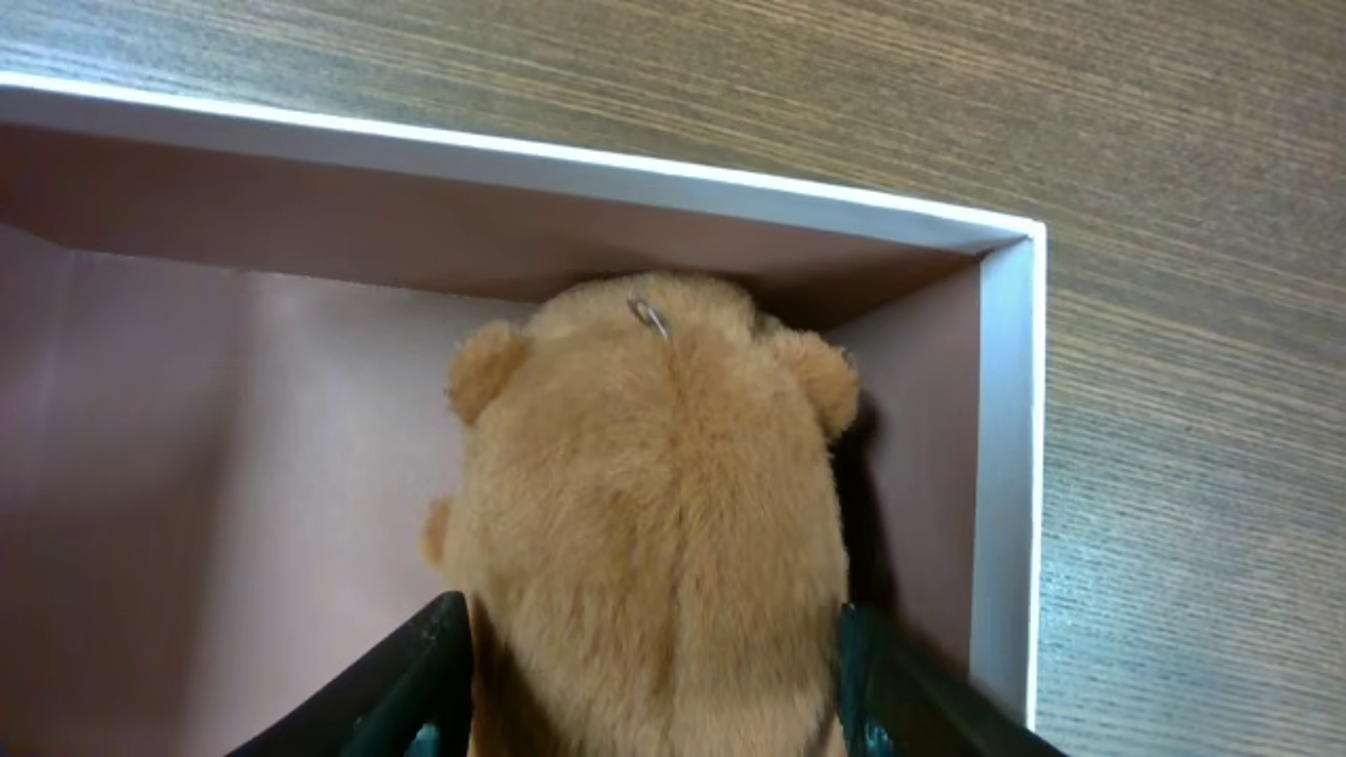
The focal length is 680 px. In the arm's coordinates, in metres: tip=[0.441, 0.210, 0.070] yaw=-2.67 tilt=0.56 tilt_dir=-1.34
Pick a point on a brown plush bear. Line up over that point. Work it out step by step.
Brown plush bear: pixel (655, 524)
Spot straight below the gripper: (665, 626)
Gap right in the picture ≈ -0.002 m
Gap up in the picture ≈ 0.013 m
Picture right, in the arm's axes = (cos(yaw), sin(yaw)) = (cos(-2.67), sin(-2.67)) = (-0.891, -0.454)
Picture up, in the arm's axes = (-sin(yaw), cos(yaw)) = (0.454, -0.891)
Move = gap right × picture right + gap up × picture up = -0.002 × (-0.891, -0.454) + 0.013 × (0.454, -0.891) = (0.008, -0.011) m
Goal = tip + move = (0.441, 0.210) + (0.008, -0.011) = (0.449, 0.199) m
Distance to move = √(0.008² + (-0.011)²) = 0.014 m
Already lined up (within 0.02 m)? 0.014 < 0.02, so yes
